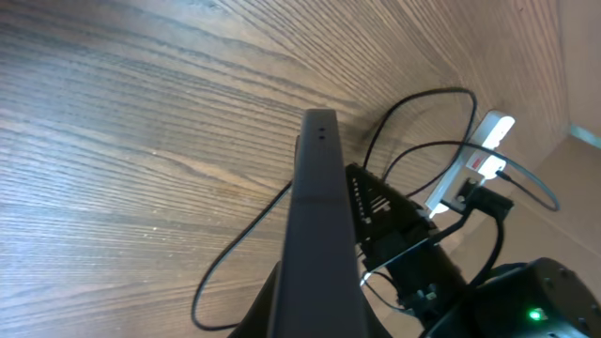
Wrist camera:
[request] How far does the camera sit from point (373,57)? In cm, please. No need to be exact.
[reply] 30 cm
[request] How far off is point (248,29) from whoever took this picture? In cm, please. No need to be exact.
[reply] 22 cm
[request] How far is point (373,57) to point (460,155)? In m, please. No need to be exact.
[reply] 0.32 m
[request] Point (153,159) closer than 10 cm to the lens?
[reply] No
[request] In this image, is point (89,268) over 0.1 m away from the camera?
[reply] Yes
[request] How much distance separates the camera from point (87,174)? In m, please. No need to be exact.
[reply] 0.23 m
